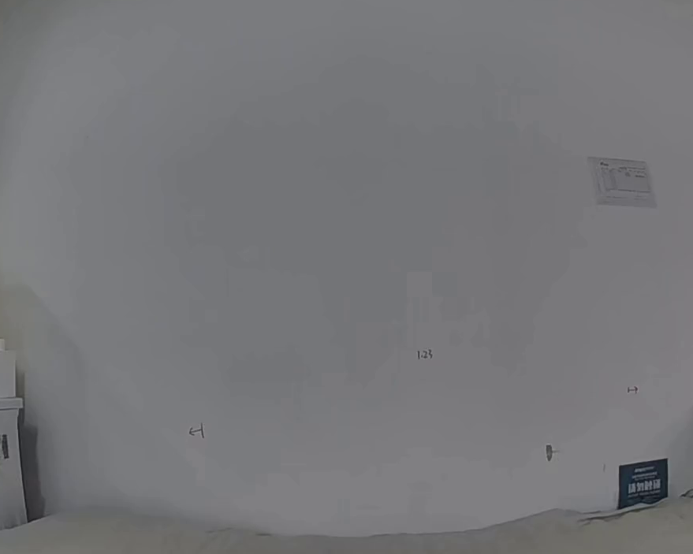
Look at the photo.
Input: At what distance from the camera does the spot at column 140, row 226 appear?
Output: That's 1.342 metres.
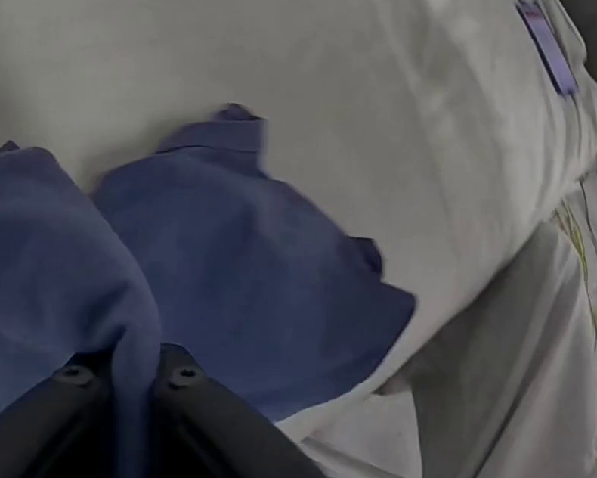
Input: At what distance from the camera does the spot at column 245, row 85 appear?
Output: That's 0.307 metres.
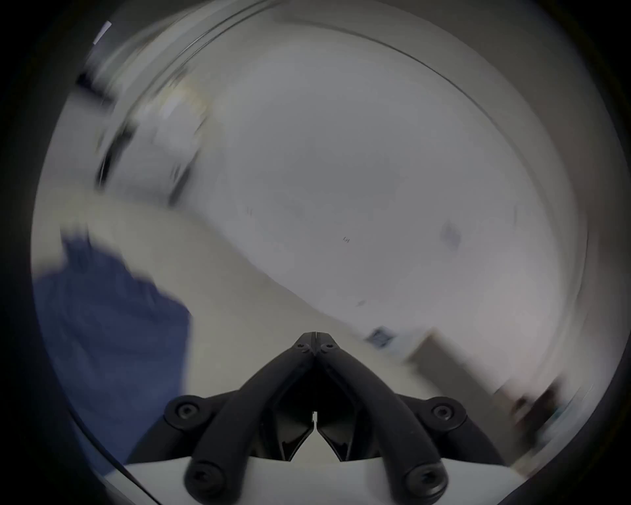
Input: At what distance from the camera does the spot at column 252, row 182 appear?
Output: That's 1.175 metres.
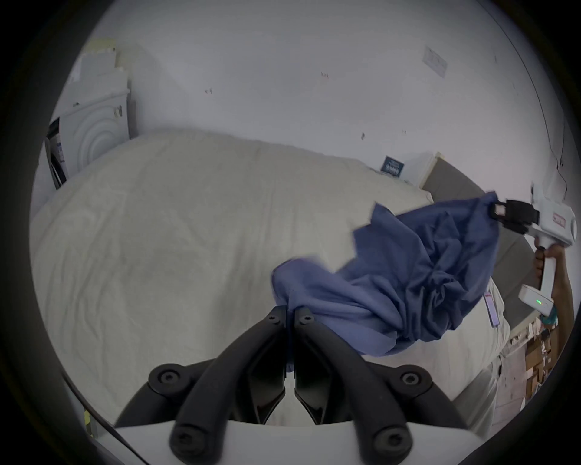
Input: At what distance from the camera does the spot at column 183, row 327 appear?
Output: That's 0.189 metres.
